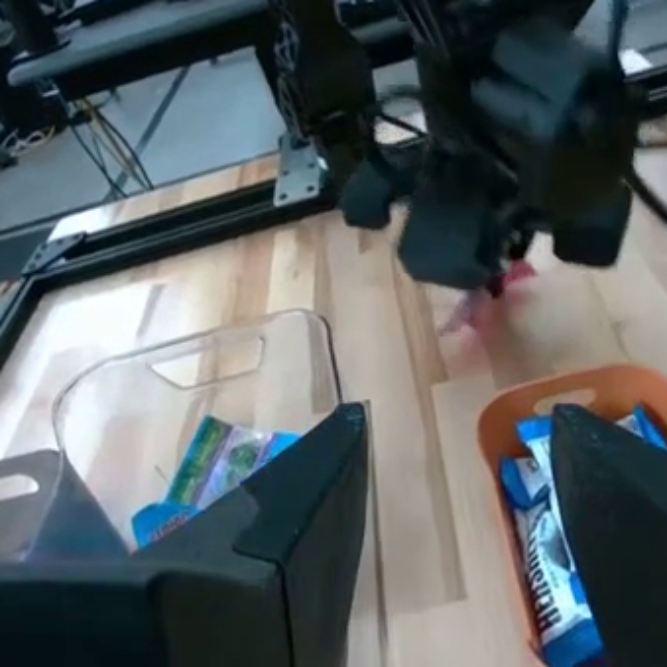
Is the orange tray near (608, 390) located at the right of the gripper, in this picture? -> yes
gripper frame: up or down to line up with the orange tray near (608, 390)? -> You'd move down.
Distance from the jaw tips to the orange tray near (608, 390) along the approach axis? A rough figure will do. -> Looks like 21 centimetres.
